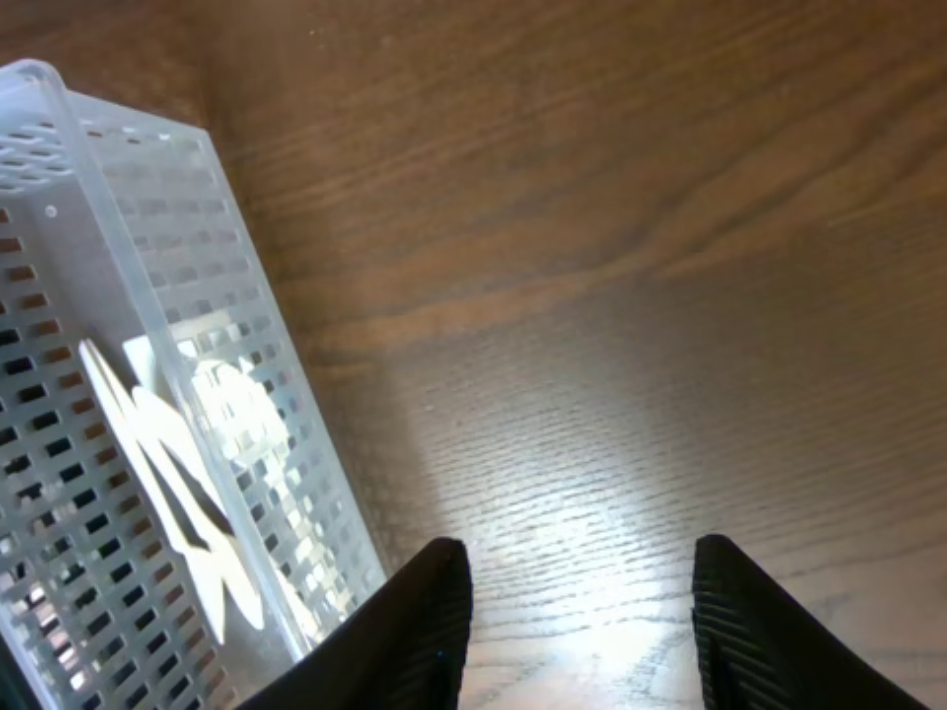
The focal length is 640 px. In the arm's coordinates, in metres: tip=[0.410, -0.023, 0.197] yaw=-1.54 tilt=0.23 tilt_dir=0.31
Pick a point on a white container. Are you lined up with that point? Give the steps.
White container: at (145, 267)
Where the gripper would land: (602, 336)
Error right in the picture ≈ -0.153 m
Error up in the picture ≈ 0.037 m
Picture right, in the arm's axes = (cos(yaw), sin(yaw)) = (cos(-1.54), sin(-1.54)) = (0.031, -1.000)
Picture up, in the arm's axes = (-sin(yaw), cos(yaw)) = (1.000, 0.031)
Move = error right × picture right + error up × picture up = -0.153 × (0.031, -1.000) + 0.037 × (1.000, 0.031) = (0.032, 0.154) m
New position = tip + move = (0.410, -0.023) + (0.032, 0.154) = (0.442, 0.131) m
Length of the move = √(0.032² + 0.154²) = 0.157 m
Lined up (within 0.02 m)? 0.157 ≥ 0.02, so no
